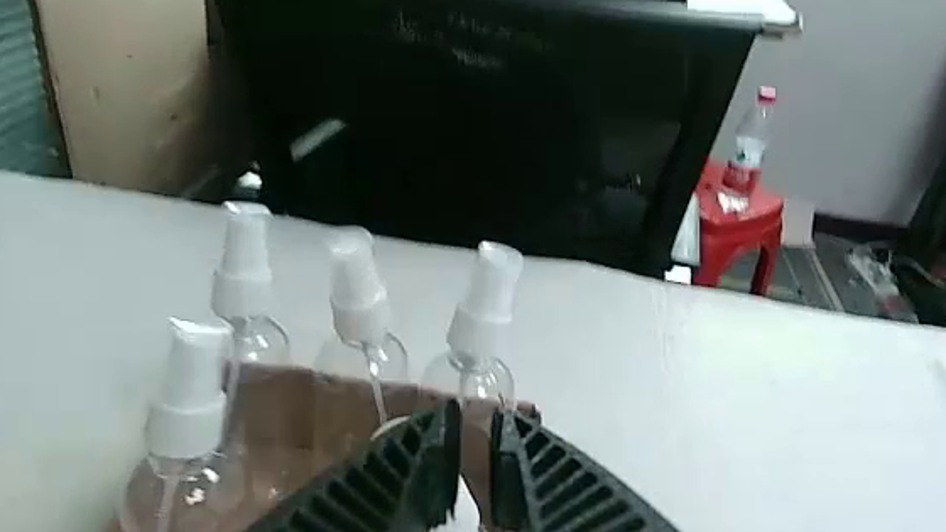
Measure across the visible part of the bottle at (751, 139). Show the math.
Physical size ≈ 20.4 cm
Endpoints: (730, 211), (767, 87)
Size in pixels = √((767 - 730)² + (211 - 87)²) = 129 px
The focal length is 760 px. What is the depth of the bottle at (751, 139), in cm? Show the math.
Depth = focal length × physical size / size in pixels = 760 × 20.4 / 129 = 120.2 cm
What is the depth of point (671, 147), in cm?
65.0
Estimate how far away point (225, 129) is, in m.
1.408
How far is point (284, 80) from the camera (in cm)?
68.8
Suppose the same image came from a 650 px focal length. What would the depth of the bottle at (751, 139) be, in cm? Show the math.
Depth = focal length × physical size / size in pixels = 650 × 20.4 / 129 = 102.8 cm
